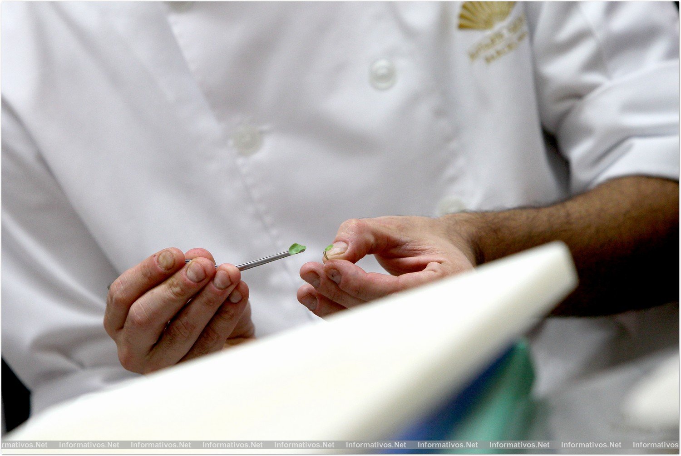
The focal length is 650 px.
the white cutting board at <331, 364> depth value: 372 mm.
